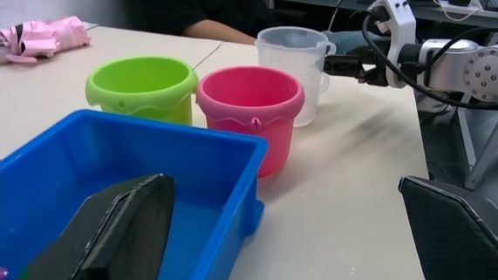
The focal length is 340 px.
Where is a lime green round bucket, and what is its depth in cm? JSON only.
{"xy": [155, 93], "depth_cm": 34.3}
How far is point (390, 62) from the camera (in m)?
0.43
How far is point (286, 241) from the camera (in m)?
0.32
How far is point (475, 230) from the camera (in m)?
0.07
